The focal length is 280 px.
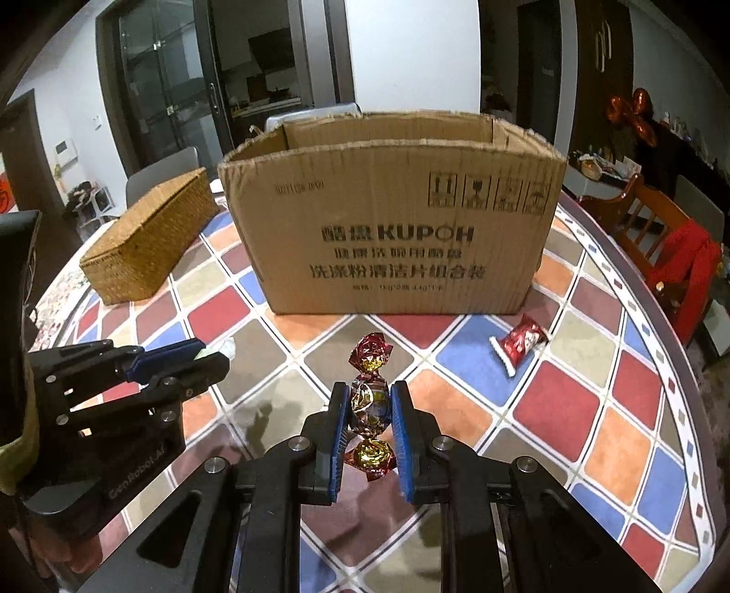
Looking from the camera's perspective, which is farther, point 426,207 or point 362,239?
point 362,239

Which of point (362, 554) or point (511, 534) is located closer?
point (511, 534)

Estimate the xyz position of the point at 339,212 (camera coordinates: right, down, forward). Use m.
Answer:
(-0.019, -0.065, 0.172)

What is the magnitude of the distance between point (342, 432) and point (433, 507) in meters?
0.111

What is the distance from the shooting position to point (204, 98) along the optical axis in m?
2.035

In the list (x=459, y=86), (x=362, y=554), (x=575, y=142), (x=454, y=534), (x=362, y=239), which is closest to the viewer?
(x=454, y=534)

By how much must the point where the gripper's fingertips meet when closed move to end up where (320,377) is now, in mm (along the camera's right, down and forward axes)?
(-39, 13, 85)

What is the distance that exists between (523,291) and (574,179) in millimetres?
2305

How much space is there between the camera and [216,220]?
436 mm

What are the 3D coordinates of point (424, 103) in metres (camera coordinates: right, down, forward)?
(0.258, -0.981, 1.023)

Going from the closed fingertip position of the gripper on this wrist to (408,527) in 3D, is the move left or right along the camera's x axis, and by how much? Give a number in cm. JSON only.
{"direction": "right", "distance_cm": 2.3}

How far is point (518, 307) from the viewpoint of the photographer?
0.750 ft

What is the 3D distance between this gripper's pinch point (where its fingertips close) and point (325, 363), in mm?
99

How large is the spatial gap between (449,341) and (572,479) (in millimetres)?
154

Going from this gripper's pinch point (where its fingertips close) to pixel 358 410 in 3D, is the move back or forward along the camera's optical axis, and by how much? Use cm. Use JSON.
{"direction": "back", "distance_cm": 2.5}

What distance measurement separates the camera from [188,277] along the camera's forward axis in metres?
0.326

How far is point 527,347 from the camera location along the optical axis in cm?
19.6

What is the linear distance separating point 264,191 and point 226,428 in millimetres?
176

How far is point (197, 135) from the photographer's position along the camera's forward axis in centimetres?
212.3

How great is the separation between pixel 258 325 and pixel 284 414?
0.323 ft

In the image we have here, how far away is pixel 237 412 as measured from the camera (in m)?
0.196

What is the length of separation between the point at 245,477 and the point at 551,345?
0.248m

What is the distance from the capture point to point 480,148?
0.130 meters

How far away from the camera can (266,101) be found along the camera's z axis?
260.6 centimetres

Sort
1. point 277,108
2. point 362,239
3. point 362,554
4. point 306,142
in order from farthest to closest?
point 277,108 > point 306,142 > point 362,239 > point 362,554

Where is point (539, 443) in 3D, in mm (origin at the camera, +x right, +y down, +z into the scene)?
(121, 92, 159)

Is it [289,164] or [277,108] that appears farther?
[277,108]
